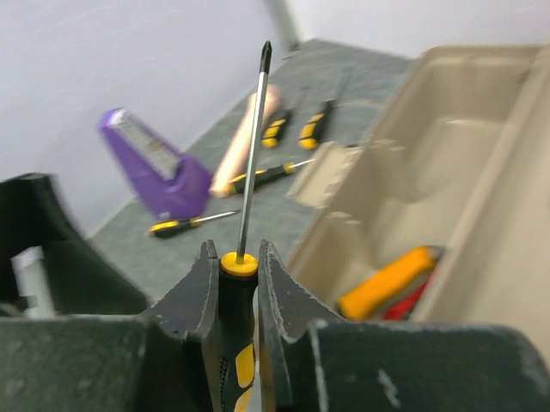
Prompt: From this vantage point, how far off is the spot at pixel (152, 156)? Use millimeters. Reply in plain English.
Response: I'd estimate 548 millimetres.

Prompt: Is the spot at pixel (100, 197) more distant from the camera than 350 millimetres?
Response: yes

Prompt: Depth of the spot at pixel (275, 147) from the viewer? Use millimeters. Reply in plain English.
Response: Around 635 millimetres.

